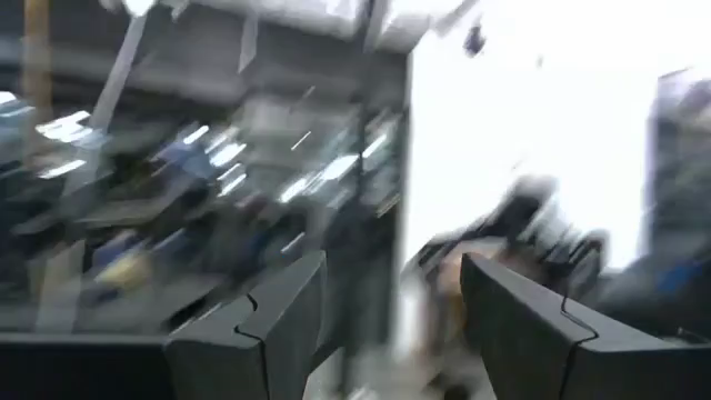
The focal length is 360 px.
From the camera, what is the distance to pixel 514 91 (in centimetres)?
200.3

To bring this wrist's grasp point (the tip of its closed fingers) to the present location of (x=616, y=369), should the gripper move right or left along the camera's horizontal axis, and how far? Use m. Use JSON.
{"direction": "right", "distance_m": 0.026}

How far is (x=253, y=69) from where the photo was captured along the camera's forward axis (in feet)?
10.115

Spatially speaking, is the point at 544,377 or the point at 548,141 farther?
the point at 548,141

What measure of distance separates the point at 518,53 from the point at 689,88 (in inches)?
31.67

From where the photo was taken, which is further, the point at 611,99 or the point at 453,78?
the point at 453,78

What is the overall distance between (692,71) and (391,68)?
1723 millimetres

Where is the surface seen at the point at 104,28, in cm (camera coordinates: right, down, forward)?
(-204.2, -141.1, 286.0)

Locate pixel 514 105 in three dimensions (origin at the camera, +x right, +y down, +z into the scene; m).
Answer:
(0.866, -0.548, 1.987)

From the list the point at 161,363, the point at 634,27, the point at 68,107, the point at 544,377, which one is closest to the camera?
the point at 161,363

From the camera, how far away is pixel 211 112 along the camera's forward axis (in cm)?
297.4

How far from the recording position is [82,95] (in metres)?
2.797

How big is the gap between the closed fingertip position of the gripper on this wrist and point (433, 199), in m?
1.927

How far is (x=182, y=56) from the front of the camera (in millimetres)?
2975

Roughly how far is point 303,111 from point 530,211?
2078 mm

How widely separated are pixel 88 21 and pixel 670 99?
3.935 m

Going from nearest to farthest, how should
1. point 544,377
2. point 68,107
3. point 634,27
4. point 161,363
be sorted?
point 161,363 < point 544,377 < point 634,27 < point 68,107

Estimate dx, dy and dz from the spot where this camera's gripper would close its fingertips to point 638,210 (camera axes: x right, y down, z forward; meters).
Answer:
(1.300, 0.013, 1.559)

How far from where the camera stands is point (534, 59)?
1984 millimetres

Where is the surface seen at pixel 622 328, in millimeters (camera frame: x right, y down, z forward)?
(47, 22, 63)

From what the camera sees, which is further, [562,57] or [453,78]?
[453,78]

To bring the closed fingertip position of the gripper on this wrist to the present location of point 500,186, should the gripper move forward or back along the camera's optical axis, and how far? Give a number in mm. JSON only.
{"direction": "forward", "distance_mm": 1788}

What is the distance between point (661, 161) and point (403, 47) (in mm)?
1772

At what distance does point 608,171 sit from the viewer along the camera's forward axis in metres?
1.750

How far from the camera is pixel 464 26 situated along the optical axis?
218.9 cm

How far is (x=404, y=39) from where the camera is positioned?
8.776 feet

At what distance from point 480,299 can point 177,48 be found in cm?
352.0
